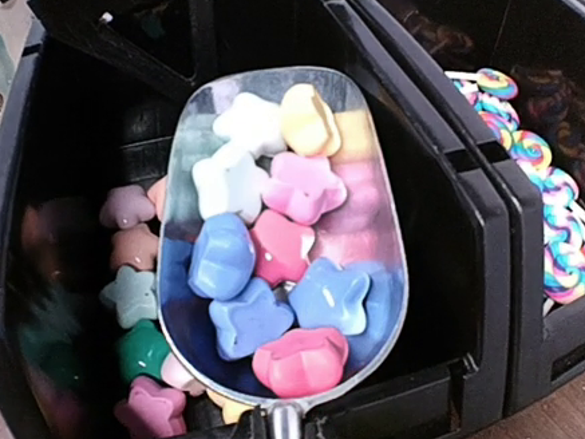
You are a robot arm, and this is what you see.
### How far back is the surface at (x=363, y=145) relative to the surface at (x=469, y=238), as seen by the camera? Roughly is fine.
3 cm

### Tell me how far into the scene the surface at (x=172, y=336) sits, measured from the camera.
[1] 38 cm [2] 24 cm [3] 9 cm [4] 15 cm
[3] 9 cm

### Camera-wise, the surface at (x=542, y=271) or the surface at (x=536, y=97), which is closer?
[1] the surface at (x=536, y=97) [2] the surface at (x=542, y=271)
[2] the surface at (x=542, y=271)

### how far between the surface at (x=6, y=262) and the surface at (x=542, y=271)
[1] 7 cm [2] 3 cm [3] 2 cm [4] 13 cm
[4] 13 cm

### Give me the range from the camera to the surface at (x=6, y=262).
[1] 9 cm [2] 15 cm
[1] 9 cm

